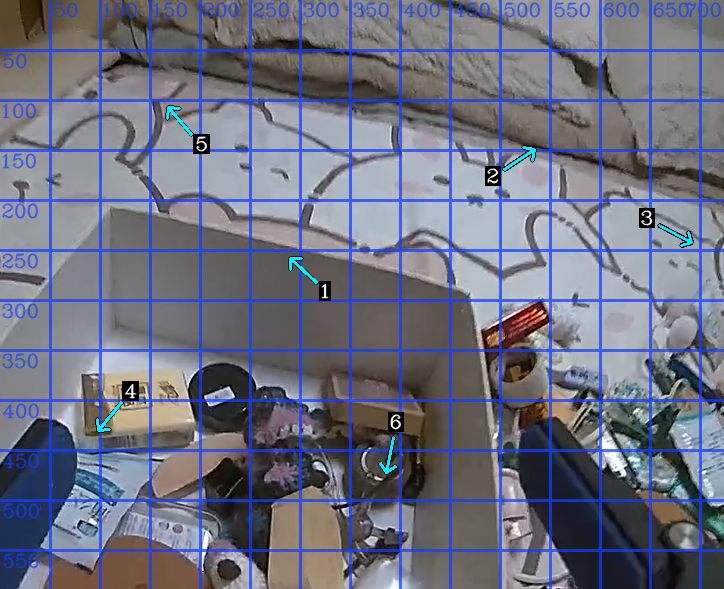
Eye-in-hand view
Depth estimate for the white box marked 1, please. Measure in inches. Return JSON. {"result_in": 13.9}
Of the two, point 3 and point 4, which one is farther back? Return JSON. {"result": "point 3"}
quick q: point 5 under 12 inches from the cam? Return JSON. {"result": false}
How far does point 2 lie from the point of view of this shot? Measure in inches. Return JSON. {"result_in": 33.4}
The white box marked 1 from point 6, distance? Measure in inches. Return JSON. {"result_in": 6.2}
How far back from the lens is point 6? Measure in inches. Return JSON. {"result_in": 13.3}
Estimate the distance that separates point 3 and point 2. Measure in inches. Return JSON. {"result_in": 12.2}
